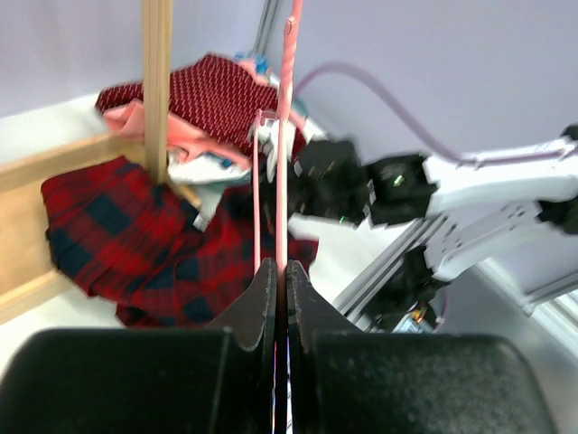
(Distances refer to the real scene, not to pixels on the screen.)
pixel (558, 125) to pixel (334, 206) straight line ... 55 cm
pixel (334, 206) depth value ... 43 cm
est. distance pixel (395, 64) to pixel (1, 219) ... 86 cm
